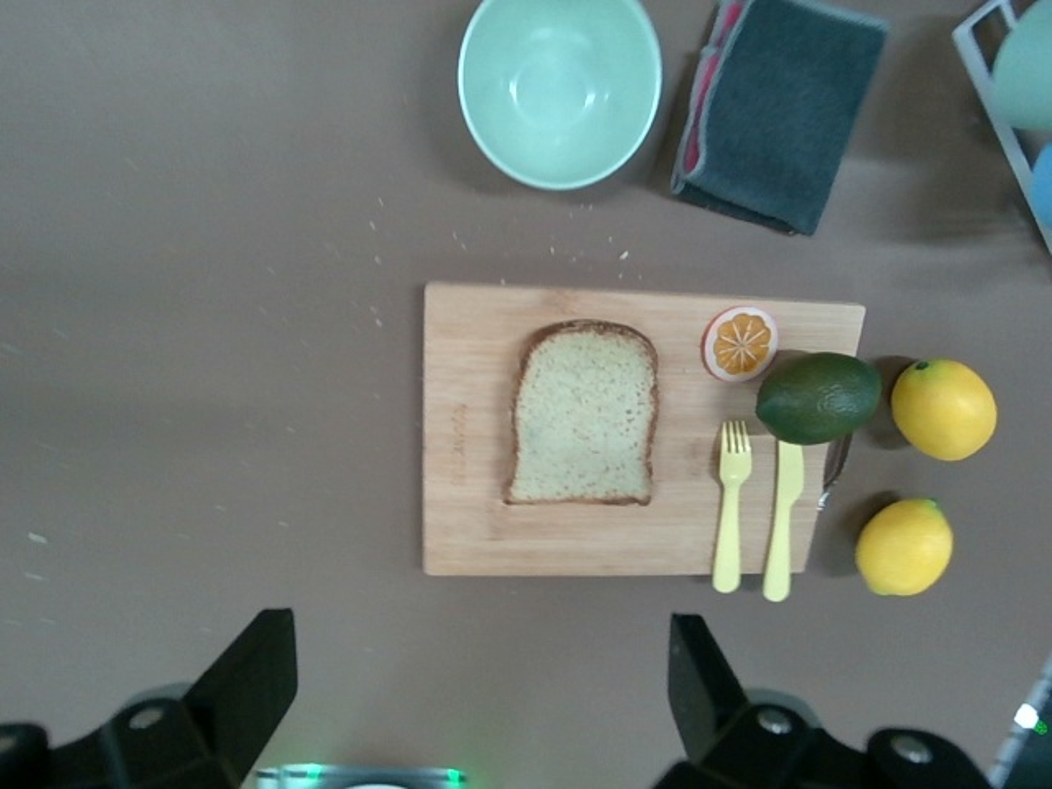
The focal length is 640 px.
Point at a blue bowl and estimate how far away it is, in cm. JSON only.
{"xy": [556, 74], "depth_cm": 40.6}
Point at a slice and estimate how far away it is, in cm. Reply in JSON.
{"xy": [585, 387], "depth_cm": 46.8}
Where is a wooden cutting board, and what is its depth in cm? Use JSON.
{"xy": [477, 324], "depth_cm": 45.6}
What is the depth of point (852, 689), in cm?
62.2
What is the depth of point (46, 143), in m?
0.41
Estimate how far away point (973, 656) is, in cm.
62.2
